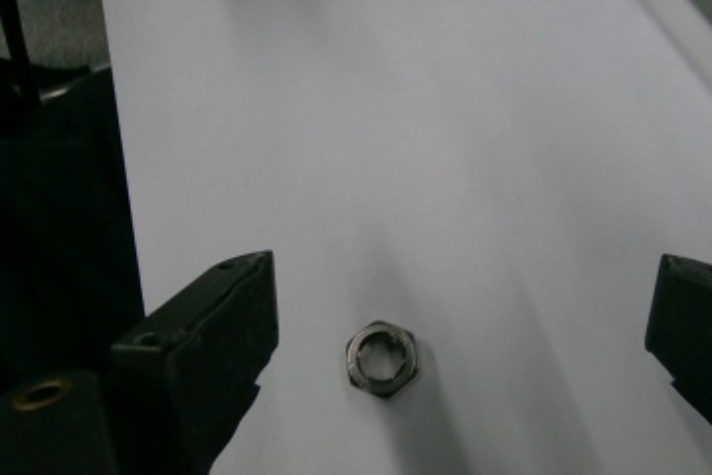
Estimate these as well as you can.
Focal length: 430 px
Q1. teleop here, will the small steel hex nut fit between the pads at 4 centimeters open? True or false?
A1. True

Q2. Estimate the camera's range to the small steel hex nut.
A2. 12.2 centimeters

